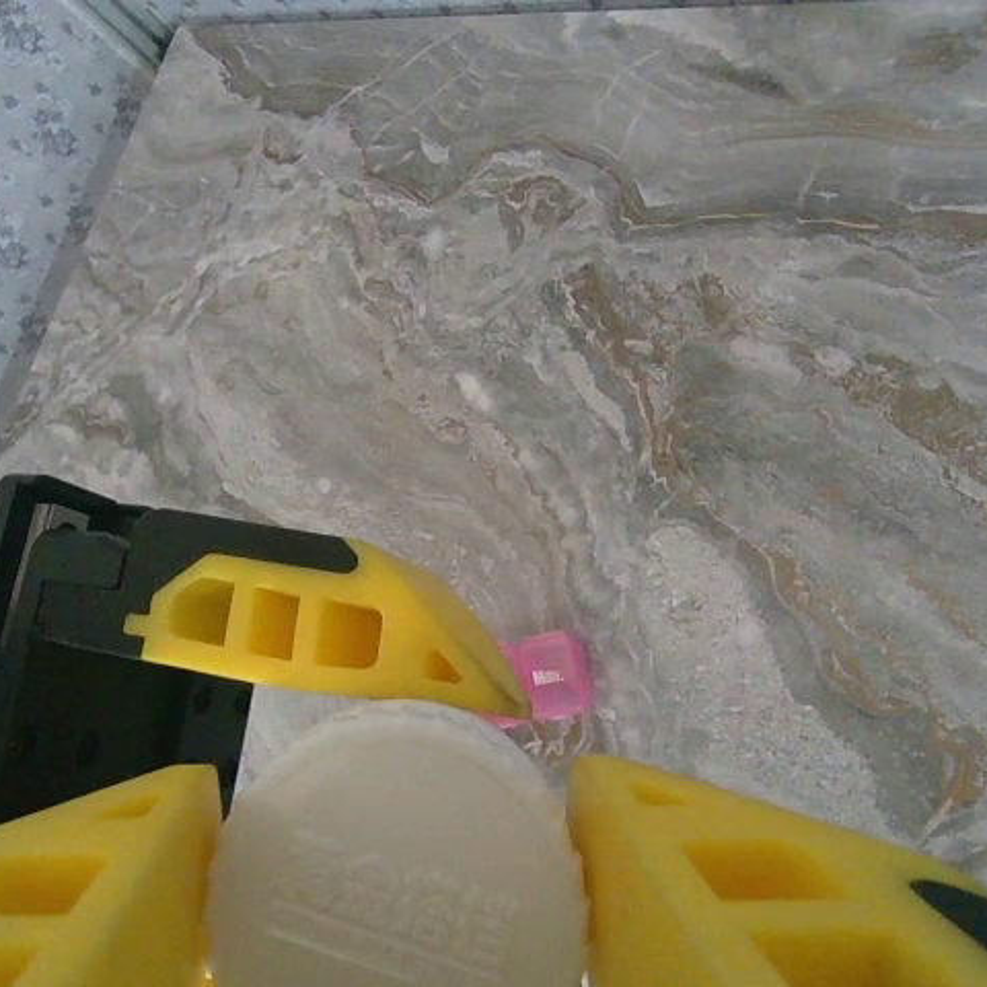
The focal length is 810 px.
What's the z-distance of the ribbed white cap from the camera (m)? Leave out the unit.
0.083
